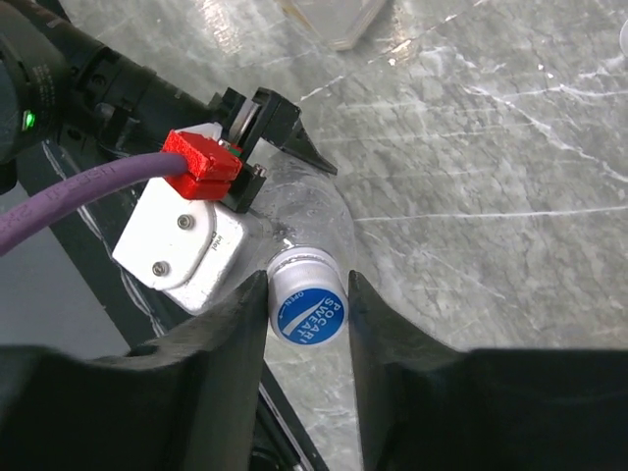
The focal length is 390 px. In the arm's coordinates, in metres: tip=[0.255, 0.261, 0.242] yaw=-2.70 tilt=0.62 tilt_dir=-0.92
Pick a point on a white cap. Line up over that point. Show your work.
White cap: at (308, 303)
Spot straight below the gripper: (307, 281)
Offset right in the image ≈ 0.004 m
Offset up in the image ≈ 0.000 m
Image right, in the arm's axes = (cos(yaw), sin(yaw)) = (cos(-2.70), sin(-2.70)) = (-0.904, -0.427)
Image up, in the arm's axes = (-sin(yaw), cos(yaw)) = (0.427, -0.904)
Move = offset right × image right + offset up × image up = 0.004 × (-0.904, -0.427) + 0.000 × (0.427, -0.904) = (-0.004, -0.002) m
Goal = tip + move = (0.255, 0.261) + (-0.004, -0.002) = (0.251, 0.259) m
Distance to move = √((-0.004)² + (-0.002)²) = 0.004 m
Lined up before moving (within 0.02 m)? 0.004 < 0.02, so yes
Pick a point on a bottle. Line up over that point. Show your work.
Bottle: at (306, 257)
Spot straight below the gripper: (307, 281)
Offset right in the image ≈ 0.001 m
Offset up in the image ≈ 0.011 m
Image right, in the arm's axes = (cos(yaw), sin(yaw)) = (cos(-2.70), sin(-2.70)) = (-0.904, -0.427)
Image up, in the arm's axes = (-sin(yaw), cos(yaw)) = (0.427, -0.904)
Move = offset right × image right + offset up × image up = 0.001 × (-0.904, -0.427) + 0.011 × (0.427, -0.904) = (0.004, -0.010) m
Goal = tip + move = (0.255, 0.261) + (0.004, -0.010) = (0.259, 0.251) m
Distance to move = √(0.004² + (-0.010)²) = 0.011 m
Lined up before moving (within 0.02 m)? 0.011 < 0.02, so yes
